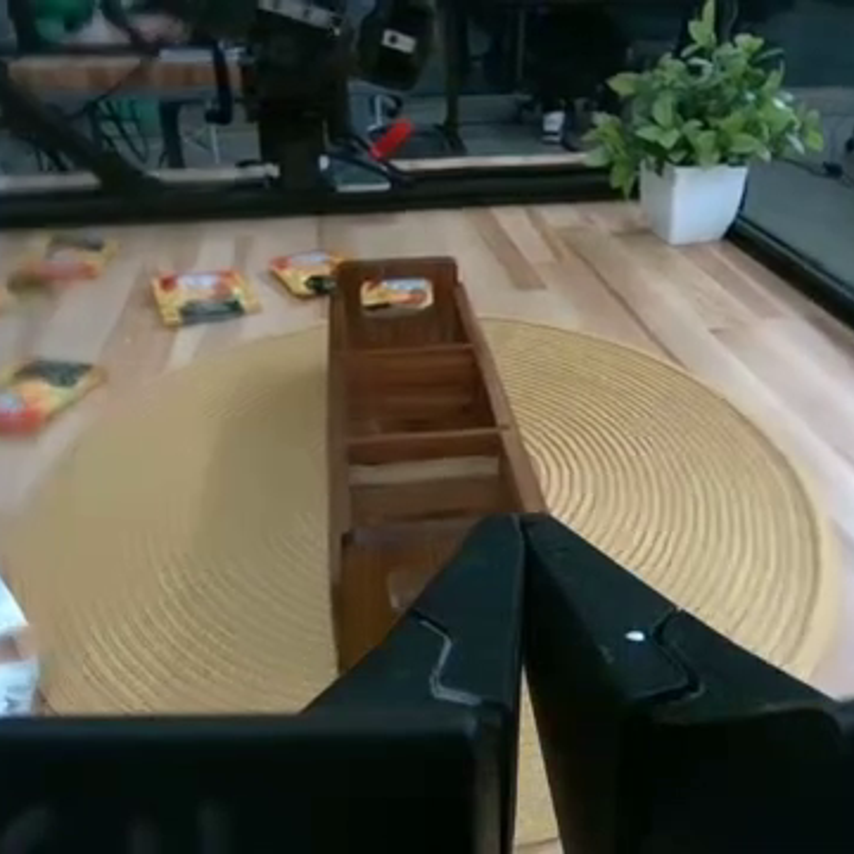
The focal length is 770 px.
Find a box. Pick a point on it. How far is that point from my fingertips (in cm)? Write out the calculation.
Where the fingertips would meet: pixel (535, 558), depth: about 10.9 cm
Box: pixel (413, 406), depth: about 39.0 cm
Ahead = object depth - fingertip depth = 39.0 - 10.9 = 28.1 cm
Right of the fingertips: about -3.4 cm
Down from the fingertips: about -2.9 cm
Distance = sqrt(ahead^2 + right^2 + down^2) = sqrt(28.1^2 + (-3.4)^2 + (-2.9)^2) = 28.5 cm
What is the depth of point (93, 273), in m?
0.596
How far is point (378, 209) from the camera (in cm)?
73.4
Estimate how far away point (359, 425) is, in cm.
37.6
